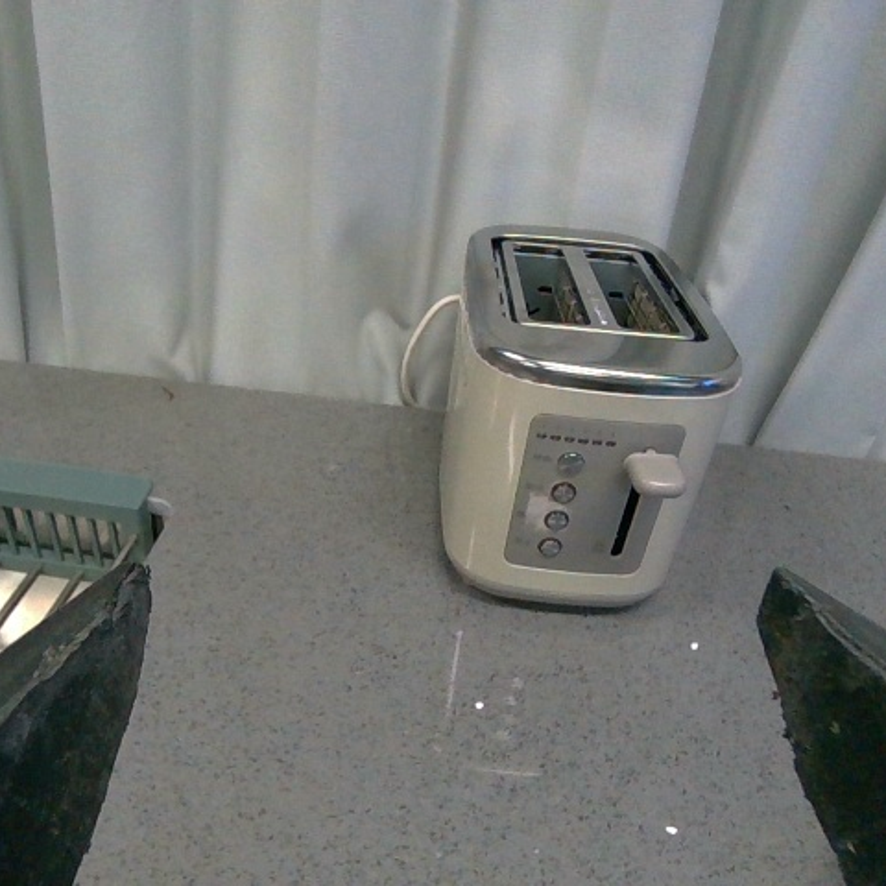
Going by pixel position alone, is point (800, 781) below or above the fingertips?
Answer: below
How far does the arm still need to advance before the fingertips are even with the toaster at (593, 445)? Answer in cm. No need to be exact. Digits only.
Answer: 27
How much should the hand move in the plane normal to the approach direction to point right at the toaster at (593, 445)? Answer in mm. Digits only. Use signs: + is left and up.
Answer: (-106, -129)
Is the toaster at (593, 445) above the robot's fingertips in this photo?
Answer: yes
